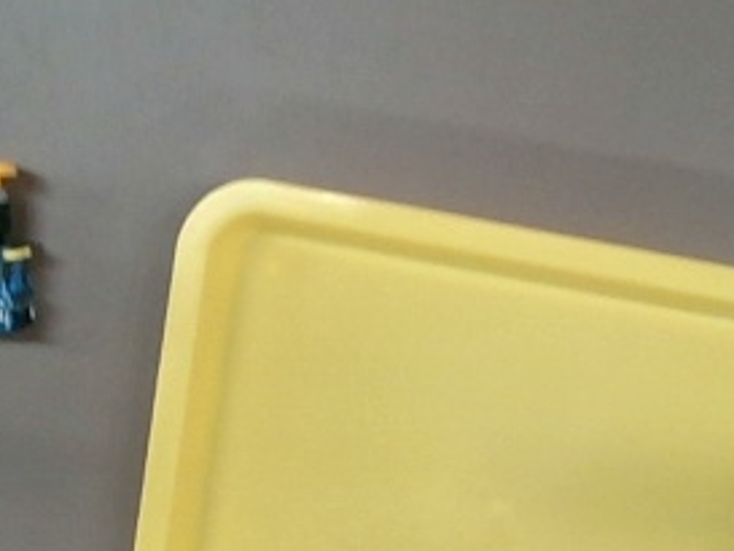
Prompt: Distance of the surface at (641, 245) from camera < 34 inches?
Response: Yes.

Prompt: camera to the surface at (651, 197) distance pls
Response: 18.6 inches.

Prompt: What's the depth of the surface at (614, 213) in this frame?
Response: 18.7 inches.

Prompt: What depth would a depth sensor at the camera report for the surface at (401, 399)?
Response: 19.4 inches.

